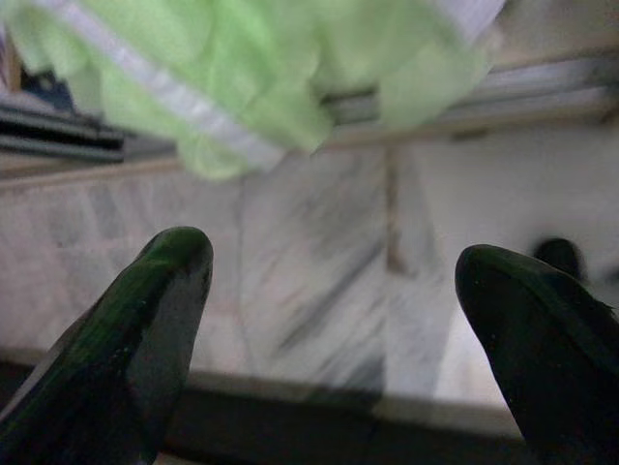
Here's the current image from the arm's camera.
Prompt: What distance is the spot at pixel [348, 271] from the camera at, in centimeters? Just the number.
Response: 68.9

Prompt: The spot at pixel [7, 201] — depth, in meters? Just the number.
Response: 1.067

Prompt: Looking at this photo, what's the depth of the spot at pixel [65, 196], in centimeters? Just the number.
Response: 94.2

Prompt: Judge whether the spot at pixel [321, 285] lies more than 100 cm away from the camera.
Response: no

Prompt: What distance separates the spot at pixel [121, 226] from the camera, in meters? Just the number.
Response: 0.860

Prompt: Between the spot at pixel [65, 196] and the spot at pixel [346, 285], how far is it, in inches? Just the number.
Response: 28.5

